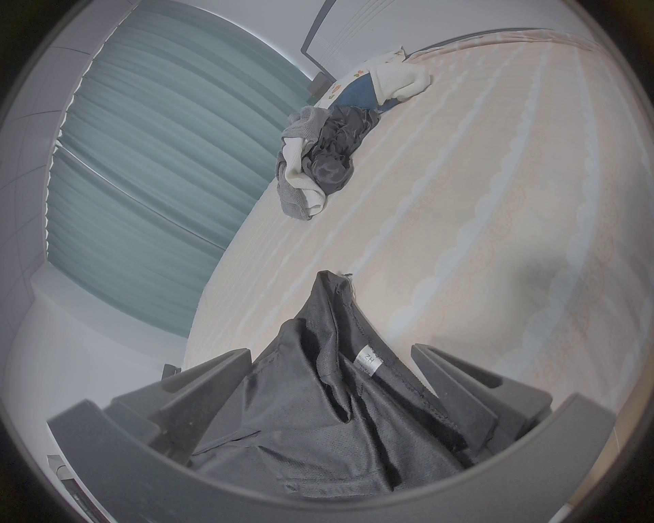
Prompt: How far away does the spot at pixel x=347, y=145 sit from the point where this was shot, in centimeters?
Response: 33.7 cm

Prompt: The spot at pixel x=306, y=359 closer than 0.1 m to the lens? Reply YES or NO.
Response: NO

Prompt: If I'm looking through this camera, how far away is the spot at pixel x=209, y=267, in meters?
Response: 1.654 m

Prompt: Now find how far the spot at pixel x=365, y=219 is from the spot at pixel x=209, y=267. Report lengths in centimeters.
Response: 193.1 cm

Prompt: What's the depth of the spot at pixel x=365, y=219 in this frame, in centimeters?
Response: 21.0 cm

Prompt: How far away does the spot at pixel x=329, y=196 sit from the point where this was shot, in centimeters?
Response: 31.6 cm

